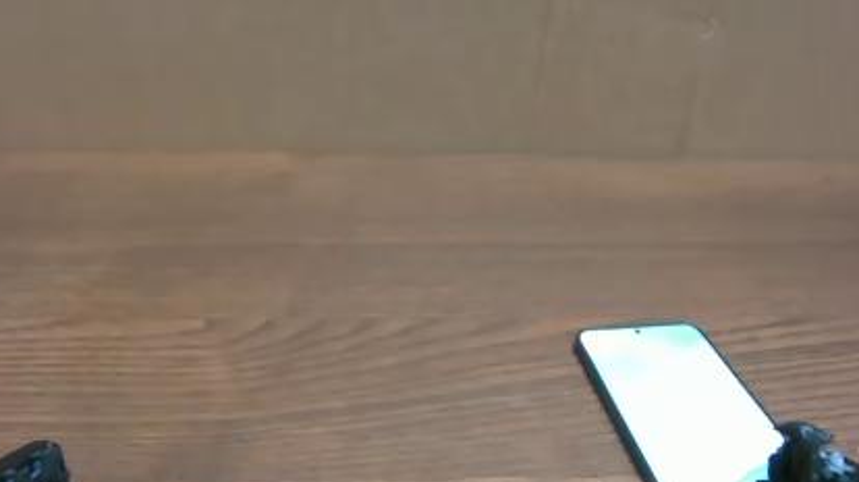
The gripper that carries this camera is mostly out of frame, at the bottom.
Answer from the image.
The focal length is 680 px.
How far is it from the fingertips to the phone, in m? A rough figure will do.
0.28

